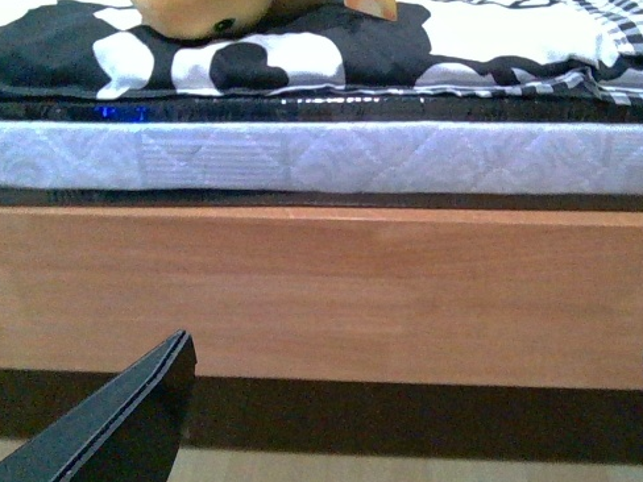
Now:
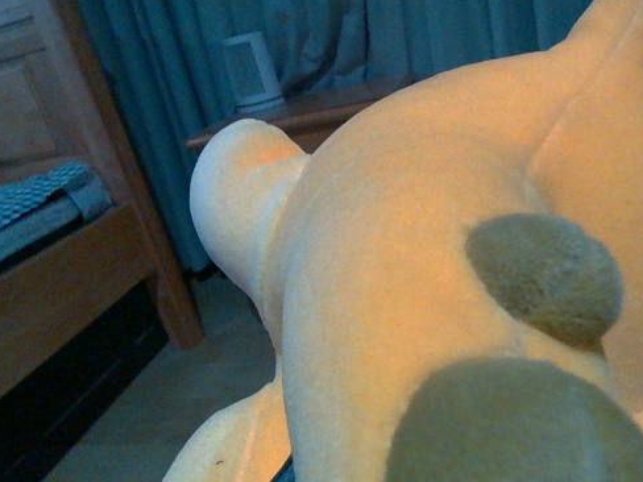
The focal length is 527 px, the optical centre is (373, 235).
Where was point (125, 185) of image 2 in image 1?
out of view
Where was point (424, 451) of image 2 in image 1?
moved
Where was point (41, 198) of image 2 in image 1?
out of view
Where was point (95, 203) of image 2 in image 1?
out of view
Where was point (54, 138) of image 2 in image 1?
out of view
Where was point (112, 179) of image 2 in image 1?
out of view
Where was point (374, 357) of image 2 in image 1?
moved
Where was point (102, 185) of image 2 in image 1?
out of view
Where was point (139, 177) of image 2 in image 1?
out of view
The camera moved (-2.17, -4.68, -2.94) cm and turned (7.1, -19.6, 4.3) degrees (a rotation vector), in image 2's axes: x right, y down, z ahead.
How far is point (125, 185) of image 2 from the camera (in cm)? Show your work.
Same point in image 1: out of view, so can't triangulate
Estimated depth ≈ 112.8 cm
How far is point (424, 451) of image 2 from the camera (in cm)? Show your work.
Same point in image 1: it moved, so can't triangulate
Estimated depth ≈ 5.1 cm
